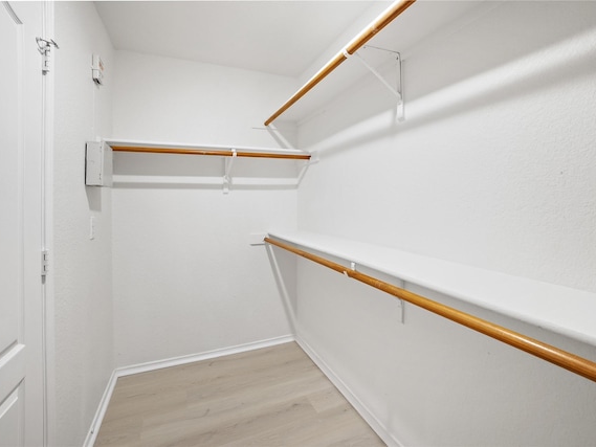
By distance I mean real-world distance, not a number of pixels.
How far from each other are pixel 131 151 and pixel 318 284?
64.0 inches

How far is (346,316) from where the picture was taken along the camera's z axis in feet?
6.06

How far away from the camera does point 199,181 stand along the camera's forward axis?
227 centimetres

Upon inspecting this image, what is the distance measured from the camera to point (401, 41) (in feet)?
4.07

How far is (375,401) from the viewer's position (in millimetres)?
1558

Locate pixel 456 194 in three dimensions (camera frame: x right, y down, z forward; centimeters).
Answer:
(63, -12, 111)

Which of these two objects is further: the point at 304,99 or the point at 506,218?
the point at 304,99

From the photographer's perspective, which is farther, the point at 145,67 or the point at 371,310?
the point at 145,67

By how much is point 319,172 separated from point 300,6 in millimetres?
1026

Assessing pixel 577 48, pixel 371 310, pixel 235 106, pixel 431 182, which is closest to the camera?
pixel 577 48

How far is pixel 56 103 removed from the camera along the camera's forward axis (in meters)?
1.08

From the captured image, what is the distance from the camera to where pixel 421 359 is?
127 centimetres

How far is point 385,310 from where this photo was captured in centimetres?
149

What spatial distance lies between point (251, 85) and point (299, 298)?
6.27ft

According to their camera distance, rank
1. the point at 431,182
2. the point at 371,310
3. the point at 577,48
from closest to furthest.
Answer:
the point at 577,48 → the point at 431,182 → the point at 371,310

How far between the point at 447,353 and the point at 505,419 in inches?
10.2

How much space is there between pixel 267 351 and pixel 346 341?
0.87 meters

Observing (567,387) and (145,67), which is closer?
(567,387)

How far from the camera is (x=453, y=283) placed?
83 cm

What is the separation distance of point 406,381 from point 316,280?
1.01 m

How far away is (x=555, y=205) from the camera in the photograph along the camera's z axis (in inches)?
31.9

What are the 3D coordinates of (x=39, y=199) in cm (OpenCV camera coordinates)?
(-90, -8, 100)

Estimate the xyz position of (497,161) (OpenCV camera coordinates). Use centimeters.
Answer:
(69, -22, 97)
